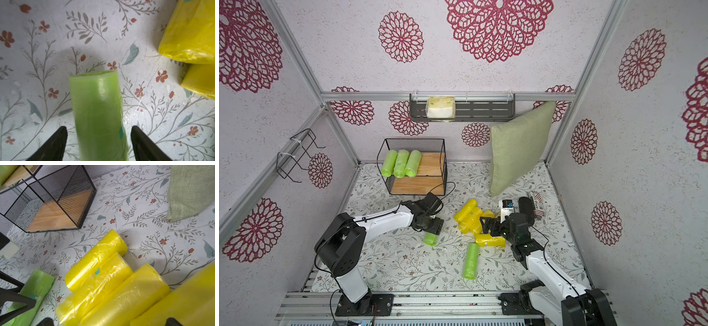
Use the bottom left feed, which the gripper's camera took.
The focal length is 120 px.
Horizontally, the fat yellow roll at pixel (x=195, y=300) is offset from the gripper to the right.
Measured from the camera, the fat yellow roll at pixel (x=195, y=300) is 0.14 meters away.
